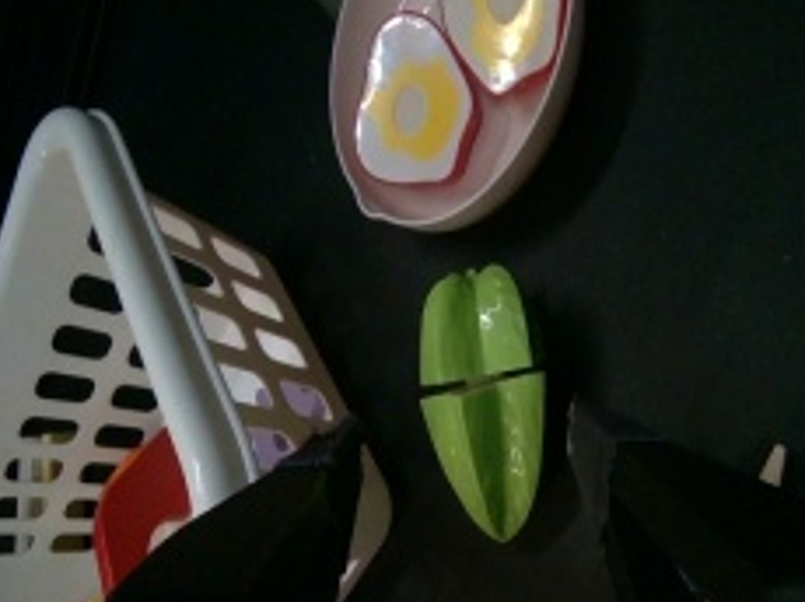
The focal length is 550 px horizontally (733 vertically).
Question: How wide is the green pepper, so I know how far to open the claw?
Answer: 0.047 m.

